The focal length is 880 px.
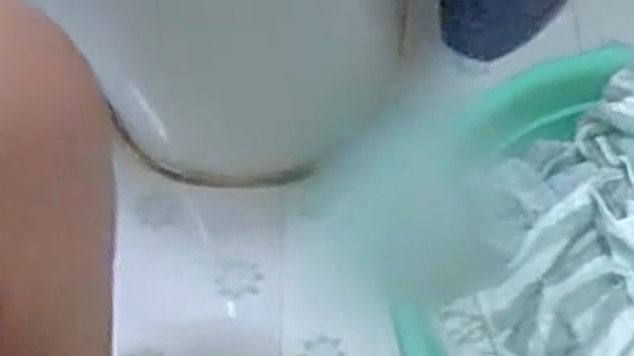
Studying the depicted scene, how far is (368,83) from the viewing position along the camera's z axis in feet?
2.94

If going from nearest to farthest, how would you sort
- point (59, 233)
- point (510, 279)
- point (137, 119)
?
point (59, 233), point (510, 279), point (137, 119)

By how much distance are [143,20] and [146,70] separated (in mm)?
57

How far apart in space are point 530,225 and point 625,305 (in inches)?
4.43

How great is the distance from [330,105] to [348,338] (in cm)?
25.7

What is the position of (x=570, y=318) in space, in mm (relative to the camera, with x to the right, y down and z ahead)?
(179, 100, 603)

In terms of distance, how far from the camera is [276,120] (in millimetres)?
900

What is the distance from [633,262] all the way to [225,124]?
44.3 centimetres

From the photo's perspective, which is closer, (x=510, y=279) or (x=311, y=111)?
(x=510, y=279)

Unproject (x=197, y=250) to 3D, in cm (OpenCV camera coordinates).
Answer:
(-10.1, 6.5, 80.9)

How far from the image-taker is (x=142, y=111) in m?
0.87

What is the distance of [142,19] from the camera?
2.584ft

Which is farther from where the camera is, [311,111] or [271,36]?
[311,111]

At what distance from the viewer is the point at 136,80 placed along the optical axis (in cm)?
84.2

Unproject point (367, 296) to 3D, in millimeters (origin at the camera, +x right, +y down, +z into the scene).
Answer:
(43, 102, 756)

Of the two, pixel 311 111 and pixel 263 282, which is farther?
pixel 311 111

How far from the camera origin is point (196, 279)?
2.610 ft

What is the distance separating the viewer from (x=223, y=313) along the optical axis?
2.548 feet

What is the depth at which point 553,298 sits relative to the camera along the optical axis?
61.6 centimetres

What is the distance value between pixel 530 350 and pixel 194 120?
413mm

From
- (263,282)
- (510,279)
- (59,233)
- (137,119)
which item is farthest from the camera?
(137,119)

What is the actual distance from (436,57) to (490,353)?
36.6 cm

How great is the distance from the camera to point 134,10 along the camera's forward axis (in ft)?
2.56
